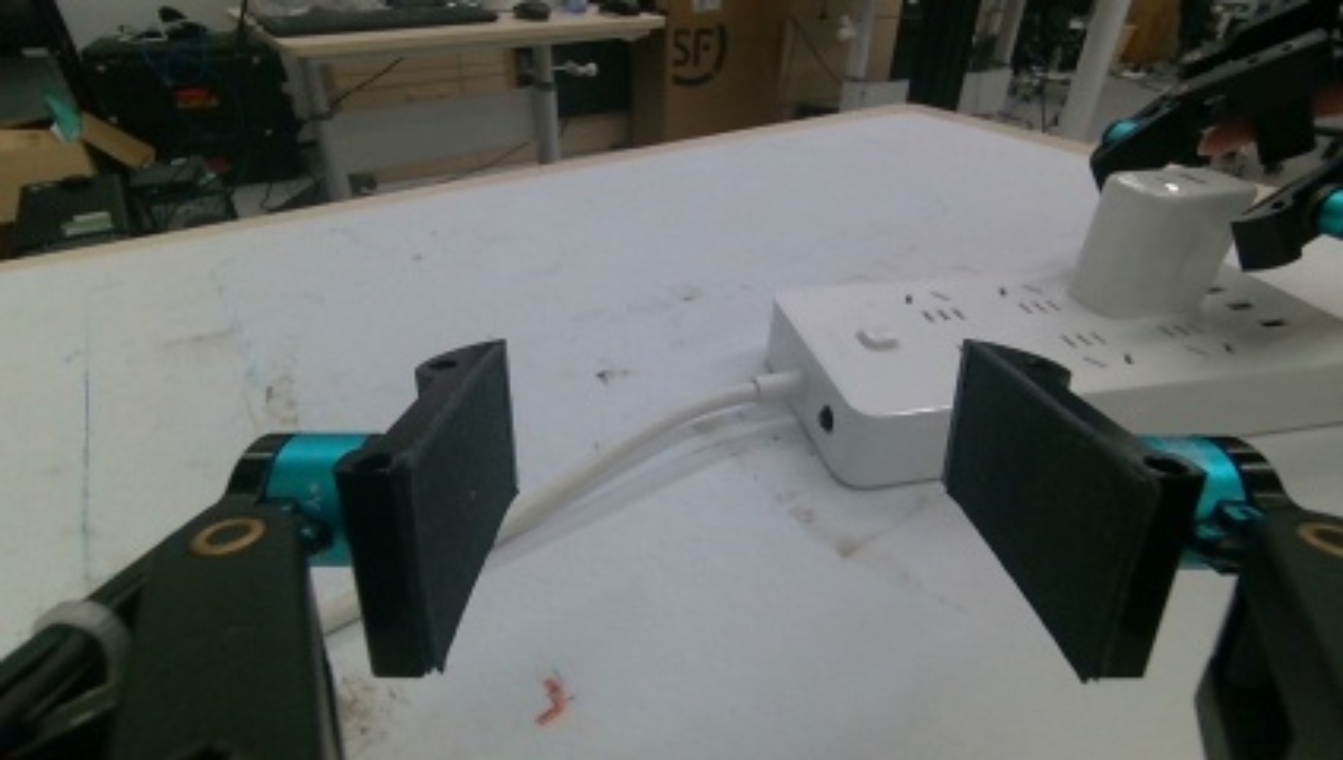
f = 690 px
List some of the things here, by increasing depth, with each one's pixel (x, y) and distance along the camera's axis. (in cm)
- white desk: [726, 593]; 18.8 cm
- white power strip: [878, 362]; 23.1 cm
- white desk: [350, 144]; 169.6 cm
- cardboard box: [714, 64]; 250.0 cm

